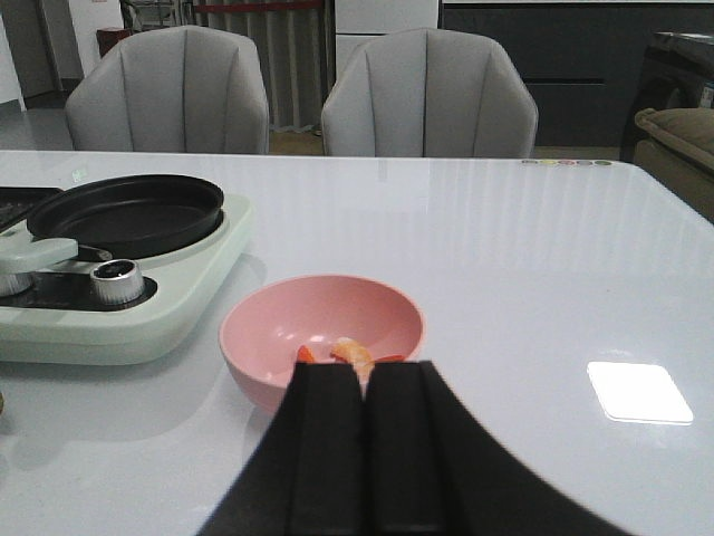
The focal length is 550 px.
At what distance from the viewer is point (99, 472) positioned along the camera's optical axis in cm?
32.1

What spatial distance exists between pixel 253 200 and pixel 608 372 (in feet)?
1.564

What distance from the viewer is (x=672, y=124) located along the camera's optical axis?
4.564 ft

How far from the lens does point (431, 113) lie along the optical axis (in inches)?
49.90

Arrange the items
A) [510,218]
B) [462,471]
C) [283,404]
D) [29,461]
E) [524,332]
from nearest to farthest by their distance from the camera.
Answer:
[462,471] < [283,404] < [29,461] < [524,332] < [510,218]

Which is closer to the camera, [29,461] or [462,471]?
[462,471]

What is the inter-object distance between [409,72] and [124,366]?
103.2 cm

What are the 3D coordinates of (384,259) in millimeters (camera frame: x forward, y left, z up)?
(563, -31, -4)

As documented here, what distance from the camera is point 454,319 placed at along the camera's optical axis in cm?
45.9

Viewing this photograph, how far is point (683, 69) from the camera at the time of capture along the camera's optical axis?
167.9cm

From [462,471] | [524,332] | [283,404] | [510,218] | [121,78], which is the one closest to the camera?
[462,471]

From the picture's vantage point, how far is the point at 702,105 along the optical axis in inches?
61.41

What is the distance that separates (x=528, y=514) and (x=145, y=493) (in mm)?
295

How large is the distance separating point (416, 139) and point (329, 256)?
0.783m

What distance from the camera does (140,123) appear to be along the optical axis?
4.346 ft

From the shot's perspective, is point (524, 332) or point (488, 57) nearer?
point (524, 332)

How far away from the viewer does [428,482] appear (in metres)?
0.079

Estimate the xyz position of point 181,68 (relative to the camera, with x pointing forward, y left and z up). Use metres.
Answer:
(1.322, 0.412, 0.446)

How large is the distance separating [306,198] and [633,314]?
16.26 inches

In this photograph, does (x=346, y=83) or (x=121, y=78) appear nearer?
(x=346, y=83)

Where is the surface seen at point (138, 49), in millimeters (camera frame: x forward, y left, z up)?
(1299, 504, 481)

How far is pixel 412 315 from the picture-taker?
0.364 m

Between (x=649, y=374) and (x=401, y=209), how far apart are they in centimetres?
36.1
